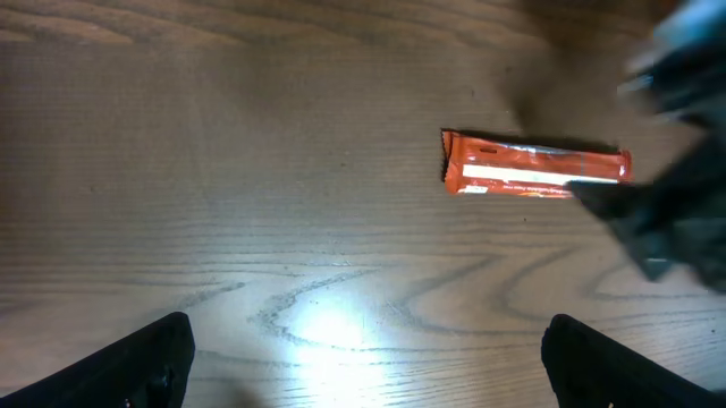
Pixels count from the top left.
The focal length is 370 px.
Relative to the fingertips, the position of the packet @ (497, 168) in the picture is higher.
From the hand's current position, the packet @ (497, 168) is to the right.
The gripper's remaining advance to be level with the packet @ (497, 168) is 22.2 centimetres.
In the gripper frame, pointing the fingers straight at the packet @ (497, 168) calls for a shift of 11.2 centimetres right and 3.6 centimetres down.
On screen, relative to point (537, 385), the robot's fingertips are higher.
